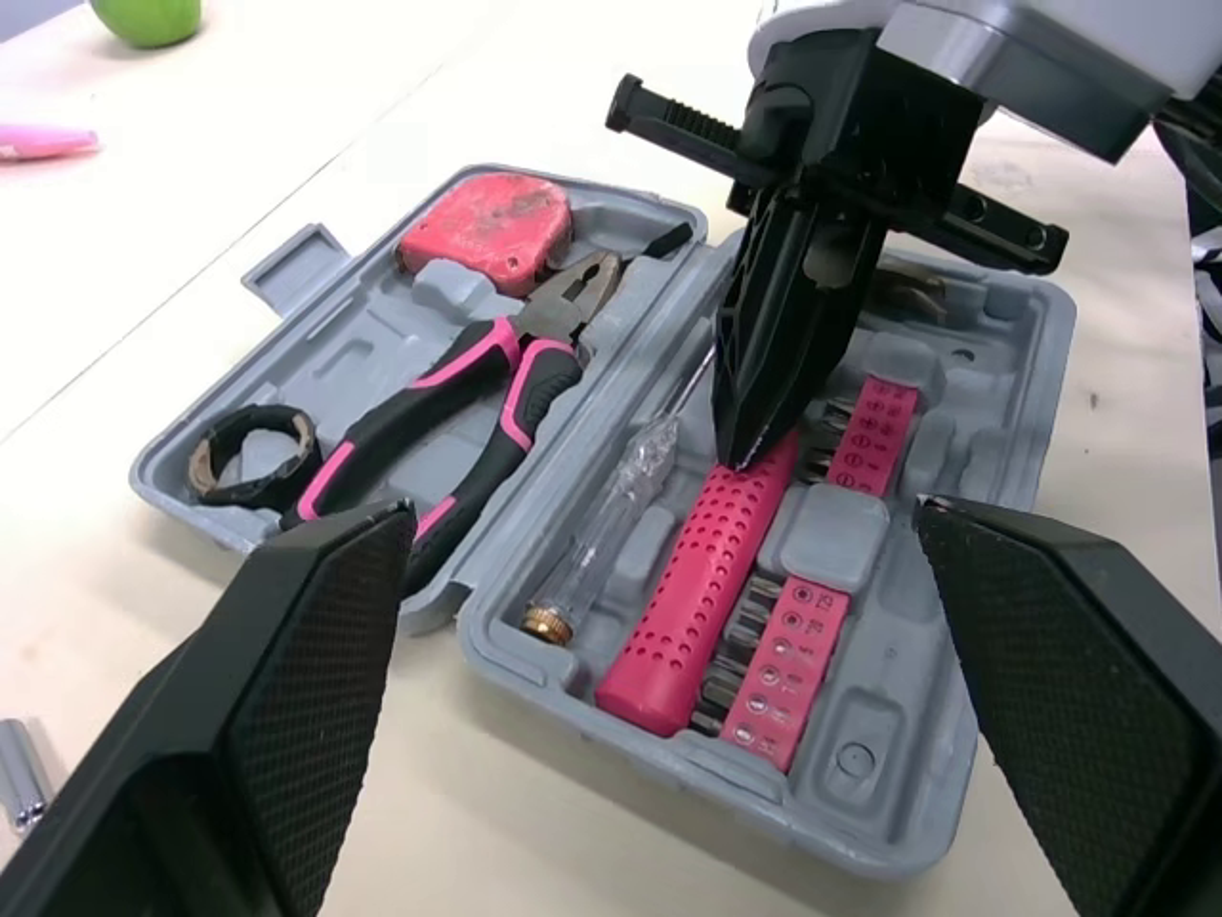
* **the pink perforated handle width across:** 1.9 cm
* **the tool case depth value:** 17.1 cm
